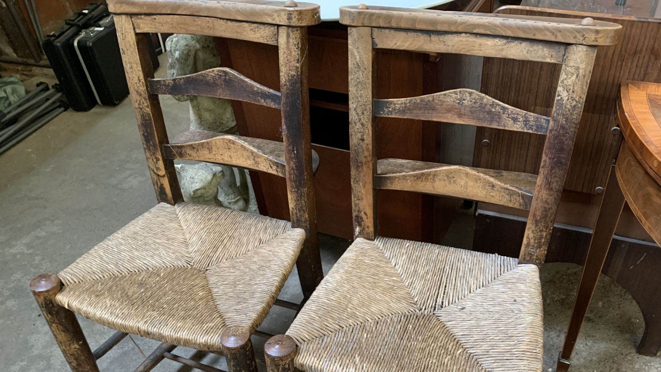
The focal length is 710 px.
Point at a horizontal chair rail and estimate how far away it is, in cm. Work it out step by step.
Position in the image: (484, 25)
Opposite edges: (340, 14), (617, 33)
Size in pixels = sqrt((617 - 340)^2 + (33 - 14)^2) = 278 px
Actual size: about 42.3 cm
Depth = focal length * actual size / size in pixels = 710 * 42.3 / 278 = 108.0 cm
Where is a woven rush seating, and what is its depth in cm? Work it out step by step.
Position in the image: (426, 328)
Opposite edges: (298, 314), (541, 341)
Size in pixels = sqrt((541 - 298)^2 + (341 - 314)^2) = 244 px
Actual size: about 39.3 cm
Depth = focal length * actual size / size in pixels = 710 * 39.3 / 244 = 114.4 cm
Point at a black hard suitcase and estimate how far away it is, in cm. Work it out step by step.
Position in the image: (70, 57)
Opposite edges: (71, 107), (75, 14)
Size in pixels = sqrt((75 - 71)^2 + (107 - 14)^2) = 93 px
Actual size: about 34.5 cm
Depth = focal length * actual size / size in pixels = 710 * 34.5 / 93 = 263.4 cm
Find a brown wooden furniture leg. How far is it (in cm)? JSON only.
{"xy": [592, 265], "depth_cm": 137.3}
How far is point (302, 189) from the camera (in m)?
1.293
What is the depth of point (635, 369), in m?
1.531
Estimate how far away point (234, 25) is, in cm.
120.5
